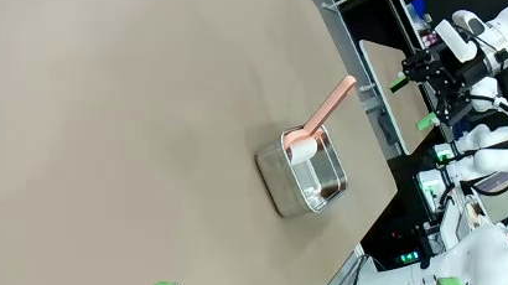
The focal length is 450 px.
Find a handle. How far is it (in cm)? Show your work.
Position in the image: (343, 88)
Edge pixels: (307, 131), (353, 77)
Apparent size = sqrt((353 - 307)^2 + (131 - 77)^2) = 71 px
Physical size: about 10.7 cm
Distance = focal length * physical size / apparent size = 450 * 10.7 / 71 = 67.8 cm
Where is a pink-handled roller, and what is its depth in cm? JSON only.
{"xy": [299, 141], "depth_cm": 67.7}
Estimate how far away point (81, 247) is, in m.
0.34
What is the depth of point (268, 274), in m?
0.56
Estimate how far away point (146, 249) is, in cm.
41.0
